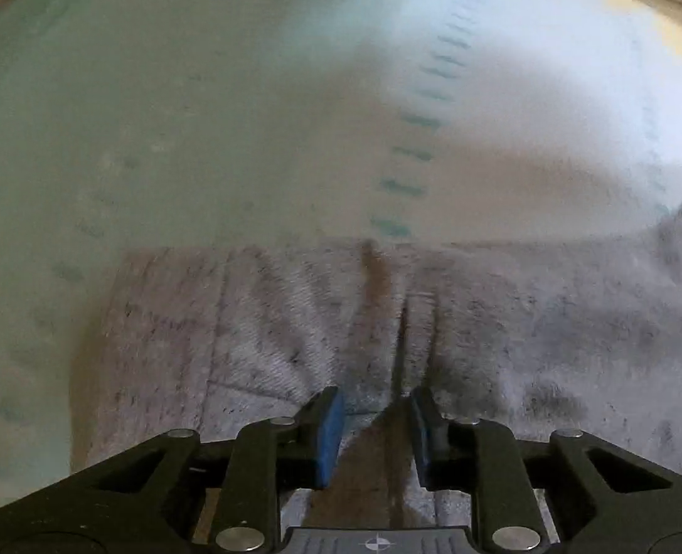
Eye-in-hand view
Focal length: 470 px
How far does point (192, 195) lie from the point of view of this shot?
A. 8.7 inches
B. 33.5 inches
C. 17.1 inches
A
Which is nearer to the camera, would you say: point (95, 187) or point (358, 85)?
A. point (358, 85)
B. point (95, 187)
B
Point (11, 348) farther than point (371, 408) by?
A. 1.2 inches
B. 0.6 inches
A
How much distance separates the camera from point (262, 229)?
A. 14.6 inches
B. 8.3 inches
B
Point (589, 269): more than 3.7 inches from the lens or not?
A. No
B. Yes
B
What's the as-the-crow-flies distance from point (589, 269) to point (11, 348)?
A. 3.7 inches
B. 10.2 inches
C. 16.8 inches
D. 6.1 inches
B
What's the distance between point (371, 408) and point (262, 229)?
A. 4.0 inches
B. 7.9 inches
A
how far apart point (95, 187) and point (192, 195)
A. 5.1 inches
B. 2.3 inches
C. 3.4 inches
B
